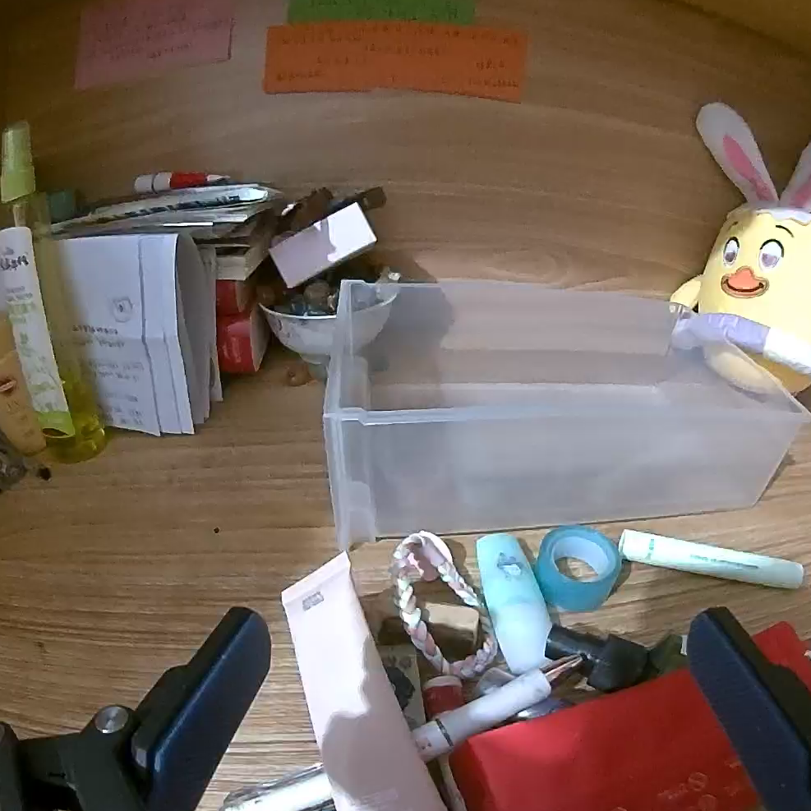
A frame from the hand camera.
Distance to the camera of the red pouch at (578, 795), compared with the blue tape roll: closer.
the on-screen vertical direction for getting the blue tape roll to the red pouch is down
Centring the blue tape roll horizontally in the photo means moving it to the left.
